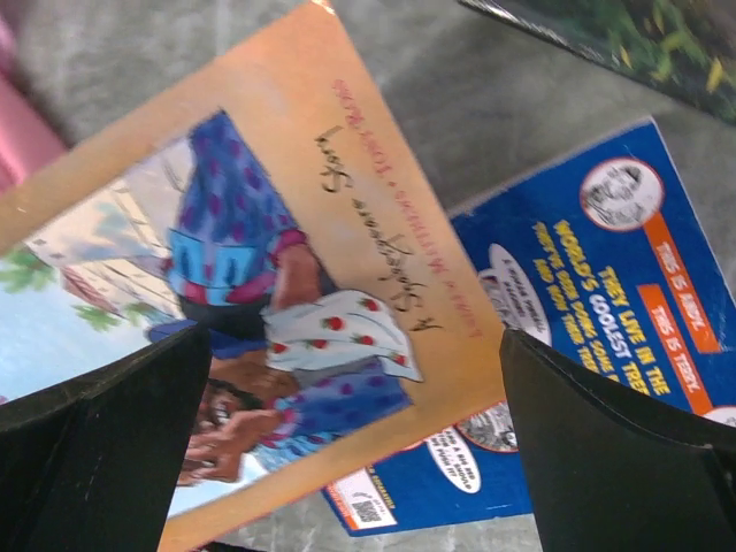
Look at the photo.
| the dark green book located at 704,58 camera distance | 149 mm |
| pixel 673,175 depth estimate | 149 mm |
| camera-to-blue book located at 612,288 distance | 167 mm |
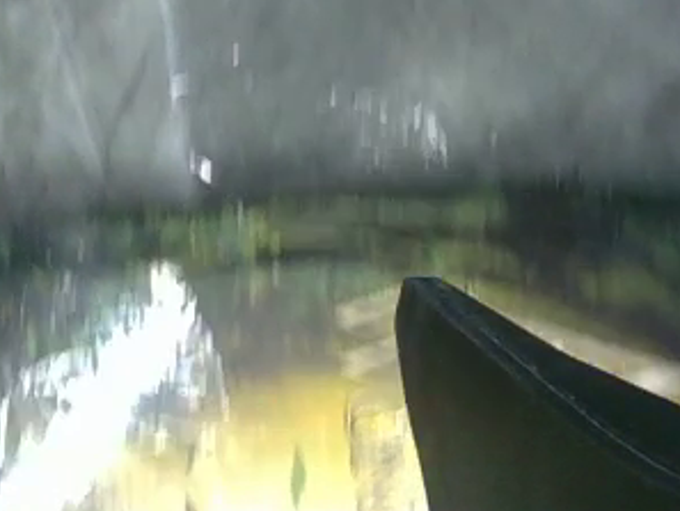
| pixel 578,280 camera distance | 189 mm |
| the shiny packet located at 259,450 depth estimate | 211 mm |
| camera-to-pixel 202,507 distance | 217 mm |
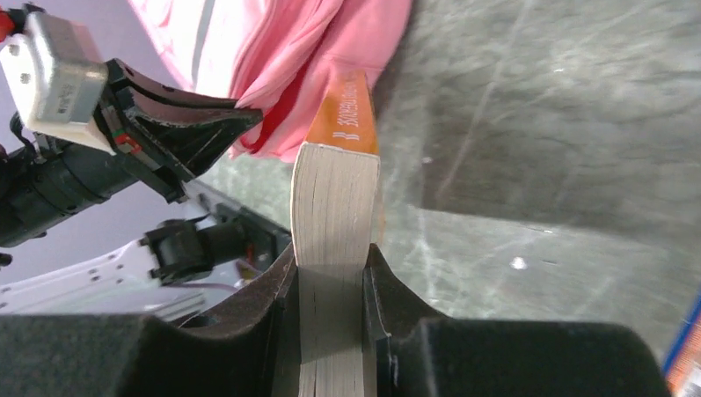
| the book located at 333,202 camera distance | 106 mm |
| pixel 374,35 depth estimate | 290 mm |
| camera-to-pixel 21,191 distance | 249 mm |
